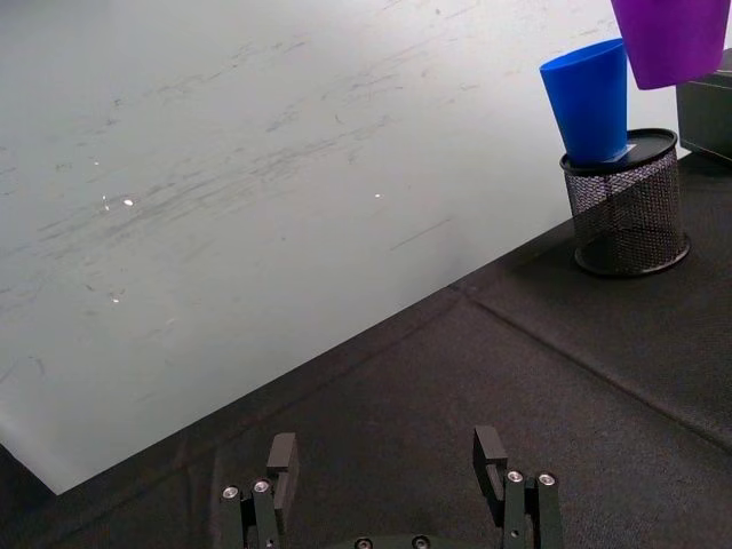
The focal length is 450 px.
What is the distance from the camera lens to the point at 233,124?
1.981 feet

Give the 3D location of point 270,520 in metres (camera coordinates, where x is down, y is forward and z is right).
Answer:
(0.077, 0.135, -0.029)

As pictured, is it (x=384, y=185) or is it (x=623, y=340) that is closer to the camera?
(x=623, y=340)

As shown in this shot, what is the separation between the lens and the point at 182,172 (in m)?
0.603

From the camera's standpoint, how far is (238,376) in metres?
0.720

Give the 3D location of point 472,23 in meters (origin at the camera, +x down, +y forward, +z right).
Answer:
(-0.358, 0.656, 0.154)

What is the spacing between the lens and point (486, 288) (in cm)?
43.4

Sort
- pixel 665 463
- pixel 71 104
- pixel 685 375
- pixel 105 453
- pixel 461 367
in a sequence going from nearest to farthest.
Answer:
1. pixel 665 463
2. pixel 685 375
3. pixel 461 367
4. pixel 71 104
5. pixel 105 453

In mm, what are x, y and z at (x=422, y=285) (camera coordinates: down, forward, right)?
(30, 769, 93)

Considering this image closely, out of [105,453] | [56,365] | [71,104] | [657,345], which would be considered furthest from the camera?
[105,453]

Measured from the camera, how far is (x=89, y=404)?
663 millimetres

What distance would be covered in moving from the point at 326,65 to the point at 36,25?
0.339 metres

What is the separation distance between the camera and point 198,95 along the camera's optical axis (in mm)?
581

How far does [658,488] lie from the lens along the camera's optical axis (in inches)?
8.66

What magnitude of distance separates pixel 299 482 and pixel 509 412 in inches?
5.97

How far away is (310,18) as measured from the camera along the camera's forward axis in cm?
59.2

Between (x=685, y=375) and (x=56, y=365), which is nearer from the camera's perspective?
(x=685, y=375)

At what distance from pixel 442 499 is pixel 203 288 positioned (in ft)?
1.646

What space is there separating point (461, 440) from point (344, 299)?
45.7 cm

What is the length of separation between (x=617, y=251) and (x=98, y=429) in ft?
2.412

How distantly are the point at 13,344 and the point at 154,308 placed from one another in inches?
7.32

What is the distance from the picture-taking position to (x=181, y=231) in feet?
2.055

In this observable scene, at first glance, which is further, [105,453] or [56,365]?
[105,453]
